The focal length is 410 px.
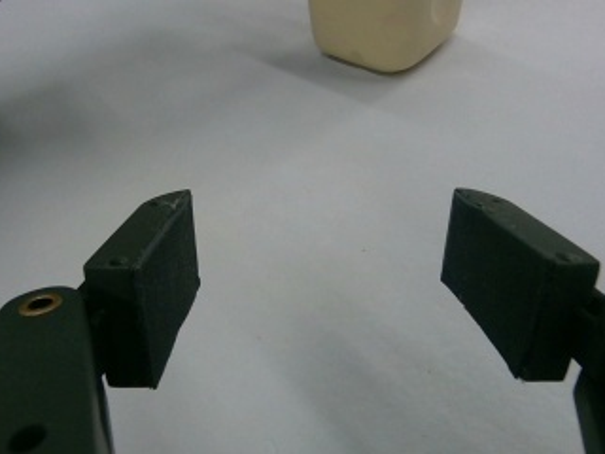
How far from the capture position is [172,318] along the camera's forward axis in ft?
0.28

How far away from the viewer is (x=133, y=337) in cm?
7.4

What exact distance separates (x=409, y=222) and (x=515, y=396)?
8.3cm

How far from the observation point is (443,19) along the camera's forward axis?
25.9 cm

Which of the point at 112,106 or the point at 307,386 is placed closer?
the point at 307,386

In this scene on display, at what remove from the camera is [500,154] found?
214 mm

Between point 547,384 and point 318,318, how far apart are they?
83mm

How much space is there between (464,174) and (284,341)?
122 millimetres

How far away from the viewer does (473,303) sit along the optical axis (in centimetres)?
9.6

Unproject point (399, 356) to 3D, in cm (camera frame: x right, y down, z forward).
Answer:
(3.6, 4.8, 15.4)

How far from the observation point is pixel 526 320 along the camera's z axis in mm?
79

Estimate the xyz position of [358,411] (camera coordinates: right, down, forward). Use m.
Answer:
(0.019, 0.065, 0.144)

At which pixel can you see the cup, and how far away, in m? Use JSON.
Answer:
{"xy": [384, 31], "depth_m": 0.245}

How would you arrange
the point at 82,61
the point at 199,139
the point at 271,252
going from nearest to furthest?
1. the point at 271,252
2. the point at 199,139
3. the point at 82,61

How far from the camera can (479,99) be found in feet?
0.80

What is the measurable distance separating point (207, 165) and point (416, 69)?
152mm

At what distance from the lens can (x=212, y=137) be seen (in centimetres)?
25.3

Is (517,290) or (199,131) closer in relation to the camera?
(517,290)
